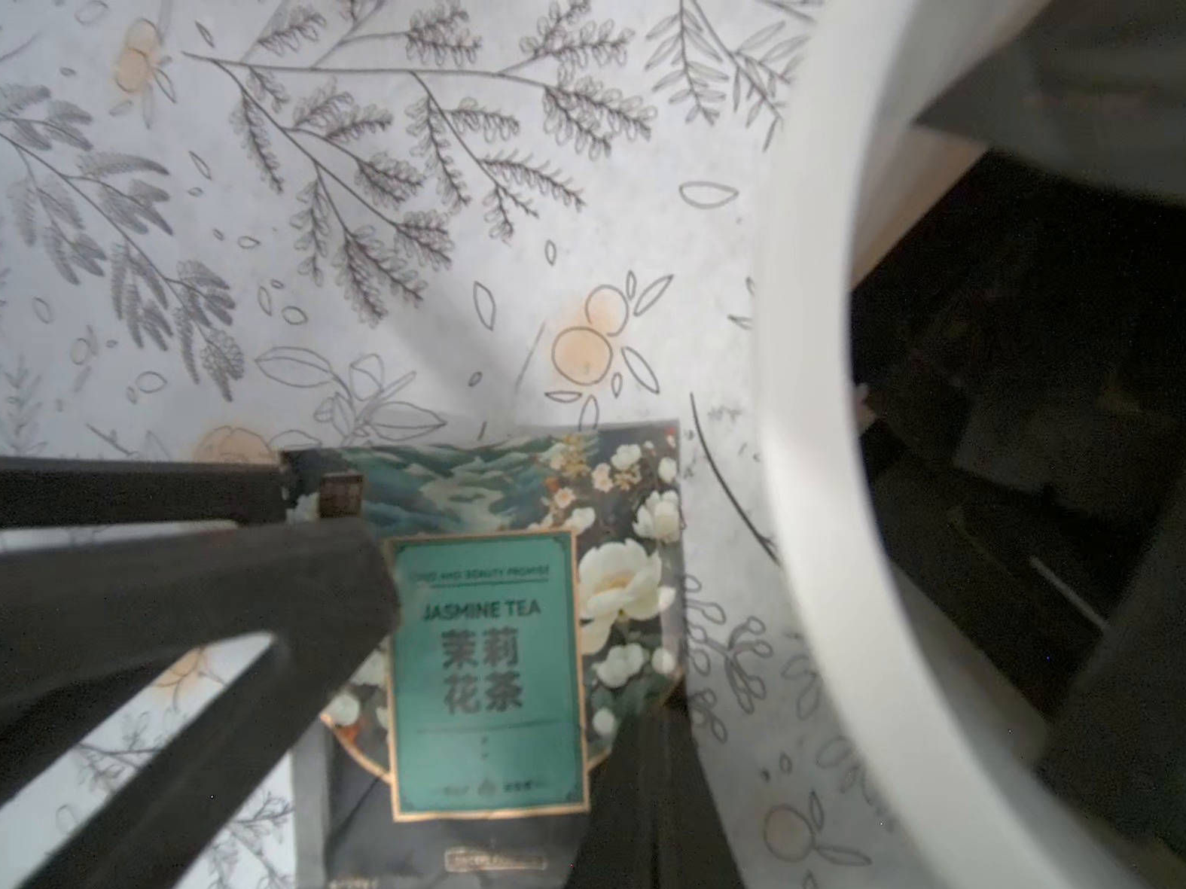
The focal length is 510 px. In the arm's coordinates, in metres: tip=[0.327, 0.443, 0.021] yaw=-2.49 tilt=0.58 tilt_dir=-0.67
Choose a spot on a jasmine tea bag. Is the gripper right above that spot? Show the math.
Jasmine tea bag: pixel (482, 665)
Spot straight below the gripper: (657, 733)
Error right in the image ≈ -0.033 m
Error up in the image ≈ 0.013 m
Image right, in the arm's axes = (cos(yaw), sin(yaw)) = (cos(-2.49), sin(-2.49)) = (-0.795, -0.606)
Image up, in the arm's axes = (-sin(yaw), cos(yaw)) = (0.606, -0.795)
Move = error right * image right + error up * image up = -0.033 * (-0.795, -0.606) + 0.013 * (0.606, -0.795) = (0.034, 0.010) m
Target = tip + move = (0.327, 0.443) + (0.034, 0.010) = (0.361, 0.453) m
Length of the move = sqrt(0.034^2 + 0.010^2) = 0.035 m
Lined up (within 0.02 m)? 0.035 >= 0.02, so no
